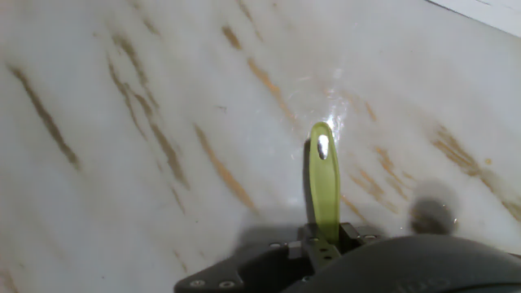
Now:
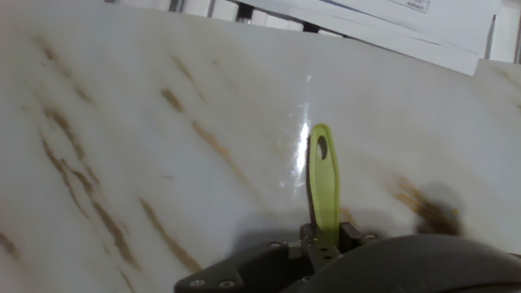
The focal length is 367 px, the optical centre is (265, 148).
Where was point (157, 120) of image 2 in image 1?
[215, 55]
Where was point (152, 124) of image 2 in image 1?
[211, 58]
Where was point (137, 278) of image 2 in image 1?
[187, 196]
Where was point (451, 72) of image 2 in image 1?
[498, 31]
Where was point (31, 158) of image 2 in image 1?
[98, 80]
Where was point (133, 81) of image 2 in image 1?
[195, 17]
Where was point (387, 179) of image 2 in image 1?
[428, 127]
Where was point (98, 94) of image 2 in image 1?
[163, 26]
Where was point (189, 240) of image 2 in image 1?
[237, 166]
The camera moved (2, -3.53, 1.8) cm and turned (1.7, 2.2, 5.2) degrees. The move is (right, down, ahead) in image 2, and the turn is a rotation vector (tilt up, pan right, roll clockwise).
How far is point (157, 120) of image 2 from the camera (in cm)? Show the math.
In image 1: (215, 55)
Lens distortion: small
Corrected for the turn = (215, 55) rotated by (-1.7, -2.2, -5.2) degrees = (193, 71)
Disparity in y = 71 - 120 = -49 px
Pixels from centre = 71 - 148 = -77 px
Depth = (focal length · move down - pixels from centre · move ahead) / disparity = (367 · (-3.53) - (-77) · 1.8) / (-49) = (-1295.51 - (-138.6)) / (-49) = -1156.91 / (-49) = 23.6 cm
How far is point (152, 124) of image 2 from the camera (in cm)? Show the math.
In image 1: (211, 58)
Lens distortion: small
Corrected for the turn = (211, 58) rotated by (-1.7, -2.2, -5.2) degrees = (189, 75)
Disparity in y = 75 - 124 = -49 px
Pixels from centre = 75 - 148 = -73 px
Depth = (focal length · move down - pixels from centre · move ahead) / disparity = (367 · (-3.53) - (-73) · 1.8) / (-49) = (-1295.51 - (-131.4)) / (-49) = -1164.11 / (-49) = 23.8 cm
